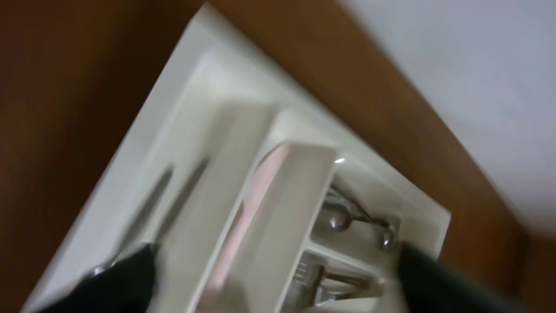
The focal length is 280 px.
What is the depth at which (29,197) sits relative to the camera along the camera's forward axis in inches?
7.47

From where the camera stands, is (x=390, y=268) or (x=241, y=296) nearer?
(x=241, y=296)

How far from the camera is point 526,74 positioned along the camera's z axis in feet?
1.109

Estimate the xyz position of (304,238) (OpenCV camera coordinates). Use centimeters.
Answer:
(2.4, 7.5, 26.1)

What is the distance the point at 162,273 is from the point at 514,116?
506mm

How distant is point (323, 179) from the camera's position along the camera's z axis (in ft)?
0.889

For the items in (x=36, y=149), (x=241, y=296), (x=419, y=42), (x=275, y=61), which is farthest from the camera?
(x=419, y=42)

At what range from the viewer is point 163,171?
0.236m

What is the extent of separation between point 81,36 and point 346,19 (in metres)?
0.282

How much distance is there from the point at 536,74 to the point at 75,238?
0.483 meters

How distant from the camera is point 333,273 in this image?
13.35 inches

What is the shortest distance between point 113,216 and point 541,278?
3.477ft

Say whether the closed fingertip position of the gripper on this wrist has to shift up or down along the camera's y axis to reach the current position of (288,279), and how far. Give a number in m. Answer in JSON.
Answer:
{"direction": "down", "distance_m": 0.077}

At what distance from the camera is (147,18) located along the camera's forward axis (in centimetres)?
22.5

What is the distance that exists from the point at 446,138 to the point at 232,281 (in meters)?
0.436

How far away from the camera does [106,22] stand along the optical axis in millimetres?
210

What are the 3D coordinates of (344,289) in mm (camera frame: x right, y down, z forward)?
(82, 166, 352)

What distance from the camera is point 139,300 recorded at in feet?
0.280

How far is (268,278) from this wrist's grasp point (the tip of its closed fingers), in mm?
185

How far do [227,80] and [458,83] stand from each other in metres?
0.342

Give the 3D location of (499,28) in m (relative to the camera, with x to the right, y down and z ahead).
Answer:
(0.236, -0.138, 0.298)

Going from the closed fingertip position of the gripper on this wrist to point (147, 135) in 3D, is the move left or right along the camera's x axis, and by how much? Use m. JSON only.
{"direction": "left", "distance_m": 0.085}

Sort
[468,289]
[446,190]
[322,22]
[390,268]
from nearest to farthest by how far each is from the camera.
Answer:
1. [468,289]
2. [322,22]
3. [390,268]
4. [446,190]

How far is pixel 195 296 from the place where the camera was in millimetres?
205

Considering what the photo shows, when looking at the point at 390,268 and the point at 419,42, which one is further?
the point at 390,268

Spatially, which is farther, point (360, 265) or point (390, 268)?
point (390, 268)

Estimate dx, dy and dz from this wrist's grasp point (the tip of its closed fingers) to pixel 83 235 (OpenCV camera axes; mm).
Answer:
(-114, 12, 69)
